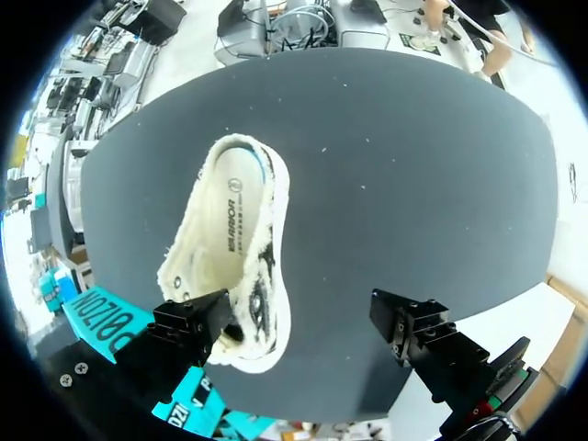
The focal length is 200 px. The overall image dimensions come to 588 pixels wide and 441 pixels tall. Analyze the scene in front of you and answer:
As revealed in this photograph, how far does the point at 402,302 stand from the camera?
0.275 feet

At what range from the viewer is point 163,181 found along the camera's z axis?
207 millimetres

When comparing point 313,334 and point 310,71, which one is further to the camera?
point 313,334

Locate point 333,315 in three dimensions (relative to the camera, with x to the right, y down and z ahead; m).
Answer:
(0.039, 0.105, 0.208)

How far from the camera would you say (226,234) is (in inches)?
6.90

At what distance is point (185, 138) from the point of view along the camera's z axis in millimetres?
193

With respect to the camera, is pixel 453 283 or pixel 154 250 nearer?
pixel 453 283

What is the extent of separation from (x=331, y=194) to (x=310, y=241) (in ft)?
0.166

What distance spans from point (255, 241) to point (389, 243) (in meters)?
0.135

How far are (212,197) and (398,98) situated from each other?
21.3 centimetres

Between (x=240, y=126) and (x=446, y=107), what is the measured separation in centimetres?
24.1

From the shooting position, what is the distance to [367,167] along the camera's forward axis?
17.5 cm

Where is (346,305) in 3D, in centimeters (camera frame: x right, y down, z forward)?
(5.4, 9.1, 20.4)

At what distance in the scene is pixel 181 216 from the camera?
0.212 m

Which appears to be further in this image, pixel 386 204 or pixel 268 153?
pixel 386 204

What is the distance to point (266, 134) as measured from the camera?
0.596 feet

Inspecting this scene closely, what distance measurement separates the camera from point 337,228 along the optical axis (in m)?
0.189
